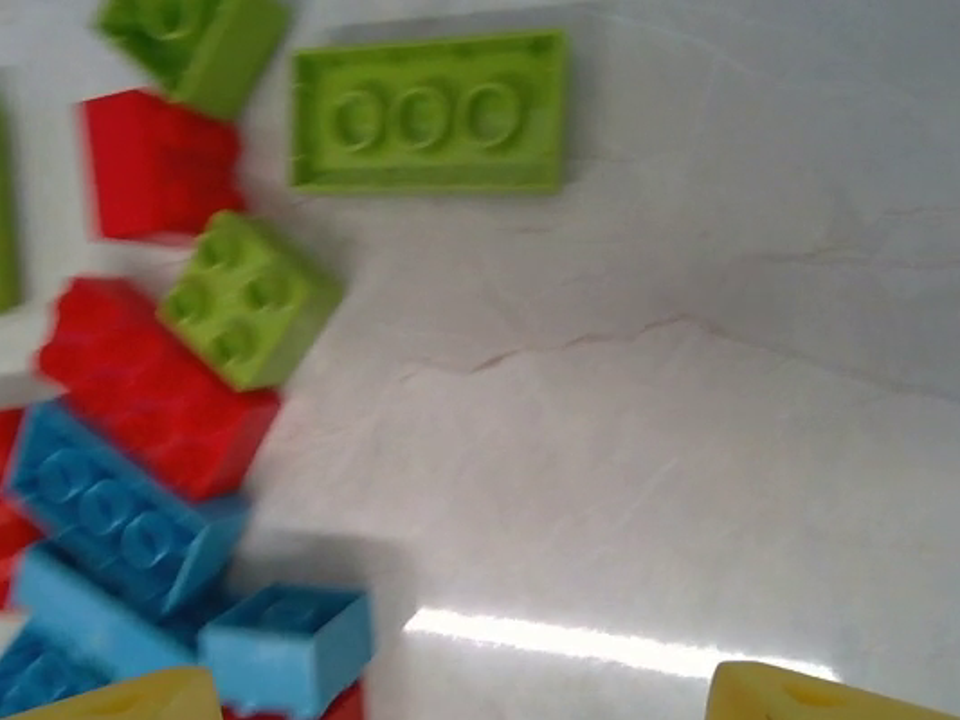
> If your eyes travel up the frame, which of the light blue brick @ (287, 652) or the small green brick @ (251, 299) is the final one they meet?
the small green brick
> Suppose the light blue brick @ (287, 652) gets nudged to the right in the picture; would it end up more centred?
yes
